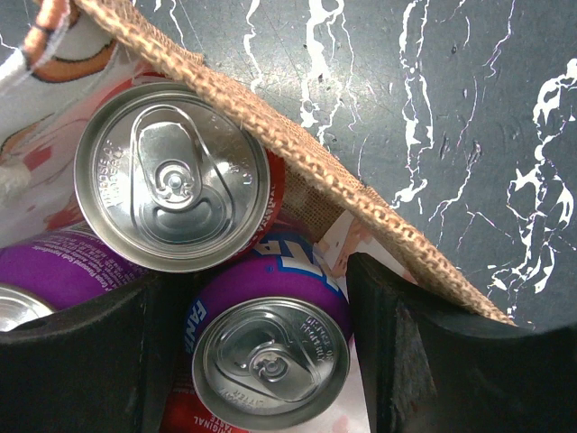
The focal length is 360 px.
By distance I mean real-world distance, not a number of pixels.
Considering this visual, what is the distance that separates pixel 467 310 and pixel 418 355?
0.73 inches

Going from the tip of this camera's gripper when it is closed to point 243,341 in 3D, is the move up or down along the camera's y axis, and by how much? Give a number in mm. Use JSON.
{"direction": "down", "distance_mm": 23}

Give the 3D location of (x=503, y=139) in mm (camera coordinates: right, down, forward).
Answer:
(138, -52, 226)

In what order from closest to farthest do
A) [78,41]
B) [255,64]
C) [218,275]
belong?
[78,41] < [218,275] < [255,64]

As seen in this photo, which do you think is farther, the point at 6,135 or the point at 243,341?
the point at 243,341

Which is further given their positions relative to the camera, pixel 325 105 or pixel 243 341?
pixel 325 105

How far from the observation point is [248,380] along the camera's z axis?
0.119 m

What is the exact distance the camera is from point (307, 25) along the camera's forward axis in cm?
19.7

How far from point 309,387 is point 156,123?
97 mm

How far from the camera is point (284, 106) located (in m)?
0.207

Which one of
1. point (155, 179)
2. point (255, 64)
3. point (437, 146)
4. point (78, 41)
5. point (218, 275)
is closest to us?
point (78, 41)

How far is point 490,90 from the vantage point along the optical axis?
217mm

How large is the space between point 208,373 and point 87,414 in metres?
0.051

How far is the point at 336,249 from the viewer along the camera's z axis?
20.7 cm

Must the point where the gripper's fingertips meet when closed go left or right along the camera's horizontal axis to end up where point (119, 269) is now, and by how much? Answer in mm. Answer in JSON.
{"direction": "left", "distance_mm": 49}

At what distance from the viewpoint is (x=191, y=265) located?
0.345 ft

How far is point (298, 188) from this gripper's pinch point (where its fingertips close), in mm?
78

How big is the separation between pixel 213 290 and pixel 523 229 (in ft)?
0.743

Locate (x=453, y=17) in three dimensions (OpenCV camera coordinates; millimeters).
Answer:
(96, -117, 204)

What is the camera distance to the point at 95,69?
76 millimetres

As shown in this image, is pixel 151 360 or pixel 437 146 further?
pixel 437 146

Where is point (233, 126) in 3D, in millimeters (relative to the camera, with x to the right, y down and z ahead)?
(-15, -25, 97)

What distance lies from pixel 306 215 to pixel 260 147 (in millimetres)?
127

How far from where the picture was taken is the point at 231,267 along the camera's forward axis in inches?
4.92

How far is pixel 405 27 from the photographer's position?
0.665ft

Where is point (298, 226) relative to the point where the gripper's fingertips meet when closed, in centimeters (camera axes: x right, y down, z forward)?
(1.4, -1.2, 6.7)

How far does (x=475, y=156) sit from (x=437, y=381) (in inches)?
7.73
